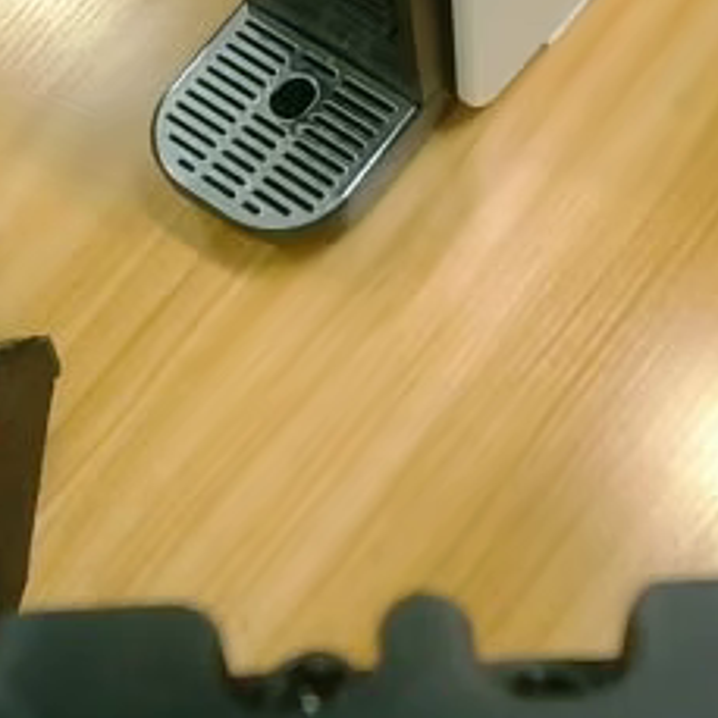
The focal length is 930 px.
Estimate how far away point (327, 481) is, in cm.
32.5
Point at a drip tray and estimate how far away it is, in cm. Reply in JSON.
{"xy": [277, 133], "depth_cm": 33.8}
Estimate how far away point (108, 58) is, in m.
0.38
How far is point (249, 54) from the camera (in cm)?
34.7
